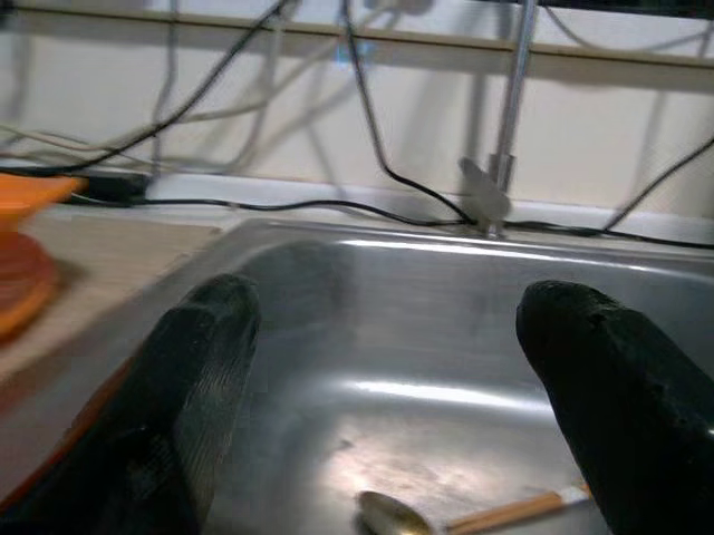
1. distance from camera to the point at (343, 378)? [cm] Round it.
48 cm
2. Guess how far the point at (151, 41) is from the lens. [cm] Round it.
50 cm
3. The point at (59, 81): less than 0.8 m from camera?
yes
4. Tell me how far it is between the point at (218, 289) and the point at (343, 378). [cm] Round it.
41 cm
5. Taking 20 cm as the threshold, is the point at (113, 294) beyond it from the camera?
yes
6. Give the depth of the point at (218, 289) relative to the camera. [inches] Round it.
3 in
